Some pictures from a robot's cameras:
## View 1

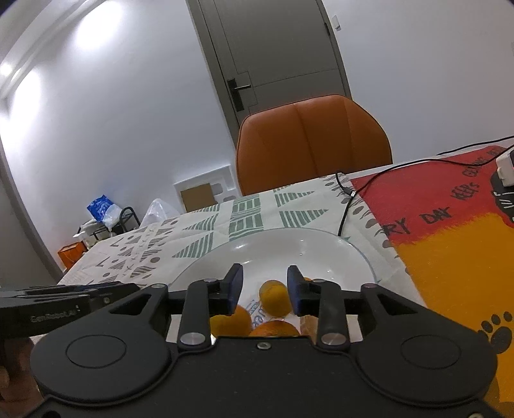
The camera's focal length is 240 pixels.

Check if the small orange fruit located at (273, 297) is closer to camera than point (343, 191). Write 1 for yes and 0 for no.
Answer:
1
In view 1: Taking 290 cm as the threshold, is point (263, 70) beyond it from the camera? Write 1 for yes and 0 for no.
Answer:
0
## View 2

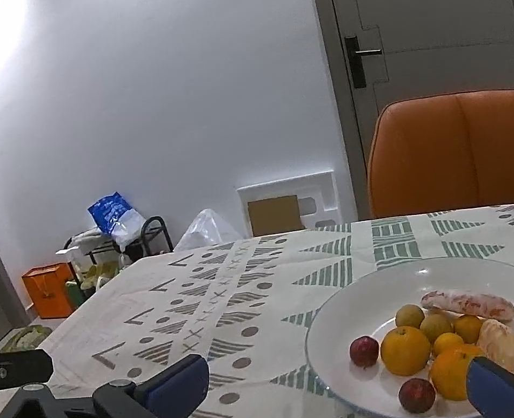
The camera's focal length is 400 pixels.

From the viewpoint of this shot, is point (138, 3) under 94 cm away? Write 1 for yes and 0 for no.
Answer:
0
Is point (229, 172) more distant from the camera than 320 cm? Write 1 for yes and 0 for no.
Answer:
0
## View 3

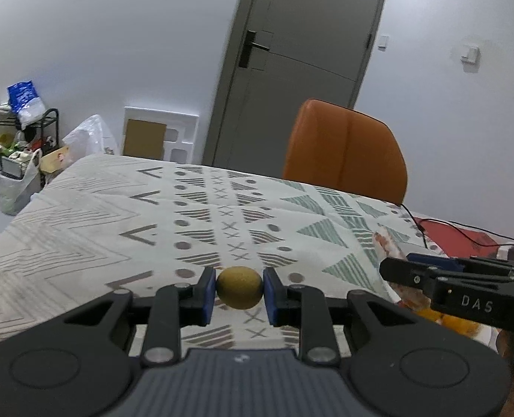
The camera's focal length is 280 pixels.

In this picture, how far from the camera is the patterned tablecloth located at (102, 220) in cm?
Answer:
approx. 30.0 cm
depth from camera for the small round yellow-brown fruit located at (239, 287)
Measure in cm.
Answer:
approx. 12.7 cm
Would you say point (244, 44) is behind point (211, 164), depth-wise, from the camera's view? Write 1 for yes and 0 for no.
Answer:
0
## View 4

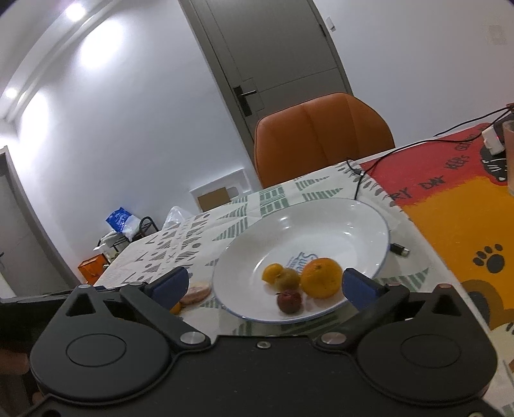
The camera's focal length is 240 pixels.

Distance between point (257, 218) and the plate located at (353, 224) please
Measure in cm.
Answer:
approx. 20.9 cm
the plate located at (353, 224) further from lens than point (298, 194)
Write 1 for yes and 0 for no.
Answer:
0
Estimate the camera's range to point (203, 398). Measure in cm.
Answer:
approx. 3.7 cm
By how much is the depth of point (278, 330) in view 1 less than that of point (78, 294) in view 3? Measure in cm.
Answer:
4.6 cm
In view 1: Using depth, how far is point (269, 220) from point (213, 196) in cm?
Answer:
approx. 144.4 cm
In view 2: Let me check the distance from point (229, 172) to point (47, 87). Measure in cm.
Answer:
approx. 127.8 cm
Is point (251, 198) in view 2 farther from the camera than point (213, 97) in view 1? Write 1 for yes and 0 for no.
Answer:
1
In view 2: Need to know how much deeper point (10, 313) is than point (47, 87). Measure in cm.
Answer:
approx. 42.3 cm
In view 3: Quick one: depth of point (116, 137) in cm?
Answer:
approx. 154.8 cm
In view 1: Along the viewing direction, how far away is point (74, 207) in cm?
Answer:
approx. 182.7 cm
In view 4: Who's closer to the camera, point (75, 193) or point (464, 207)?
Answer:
point (464, 207)
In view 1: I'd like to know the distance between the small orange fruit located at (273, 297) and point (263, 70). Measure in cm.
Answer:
approx. 159.8 cm
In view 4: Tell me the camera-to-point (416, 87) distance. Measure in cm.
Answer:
approx. 78.7 cm
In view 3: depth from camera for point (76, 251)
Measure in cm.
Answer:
approx. 24.2 cm
